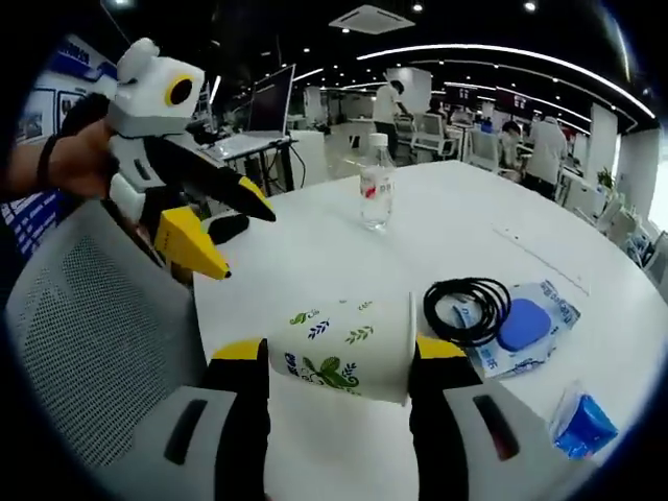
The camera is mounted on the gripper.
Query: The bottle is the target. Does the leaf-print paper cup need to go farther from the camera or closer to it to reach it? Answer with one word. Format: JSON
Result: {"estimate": "farther"}
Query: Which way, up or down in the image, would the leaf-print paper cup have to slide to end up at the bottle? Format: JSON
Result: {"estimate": "up"}
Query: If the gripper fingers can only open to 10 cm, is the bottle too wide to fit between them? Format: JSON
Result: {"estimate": false}
